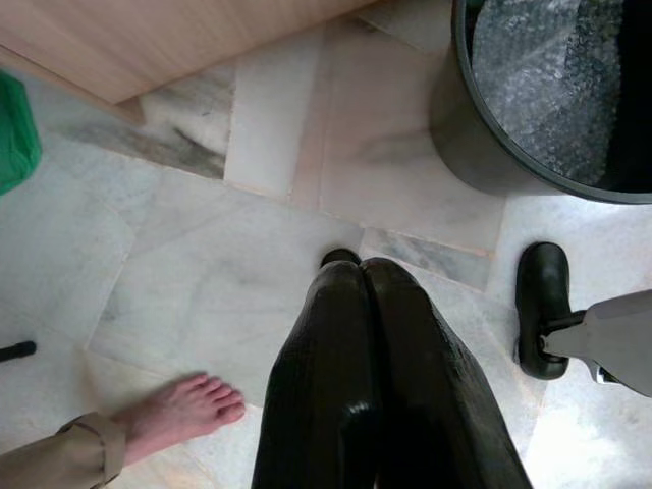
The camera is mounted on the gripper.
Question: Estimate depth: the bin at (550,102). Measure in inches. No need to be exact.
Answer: 20 inches.

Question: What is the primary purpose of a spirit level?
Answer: Checking whether a surface is level or plumb.

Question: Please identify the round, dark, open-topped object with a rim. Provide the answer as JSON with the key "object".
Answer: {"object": "bin"}

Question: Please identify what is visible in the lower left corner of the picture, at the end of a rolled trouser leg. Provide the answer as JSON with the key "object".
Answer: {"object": "bare foot"}

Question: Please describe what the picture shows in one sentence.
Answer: The picture shows a downward view of a pale marble floor with black gripper fingers in the foreground, a bare human foot at the lower left, a dark bin holding clear plastic at the upper right, and a wooden panel at the top.

